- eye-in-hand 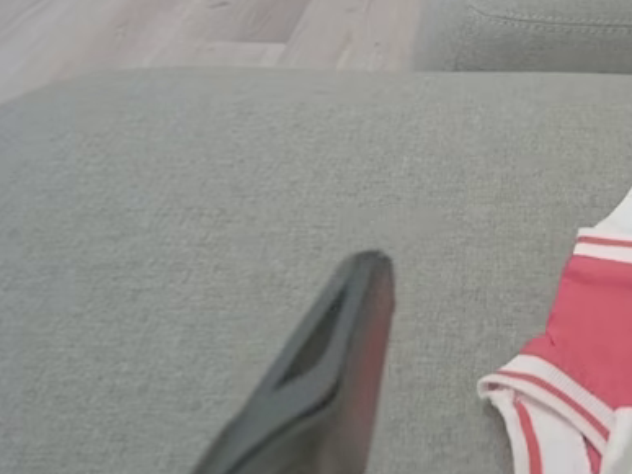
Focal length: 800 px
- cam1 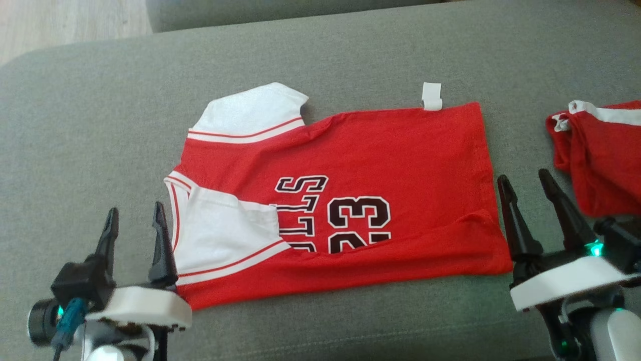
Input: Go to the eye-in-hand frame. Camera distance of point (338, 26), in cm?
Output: About 135.1 centimetres
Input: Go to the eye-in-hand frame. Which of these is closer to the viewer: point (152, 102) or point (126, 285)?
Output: Point (126, 285)
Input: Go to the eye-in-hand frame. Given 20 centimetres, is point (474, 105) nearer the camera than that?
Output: No
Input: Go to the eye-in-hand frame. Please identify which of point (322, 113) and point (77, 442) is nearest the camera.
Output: Point (77, 442)
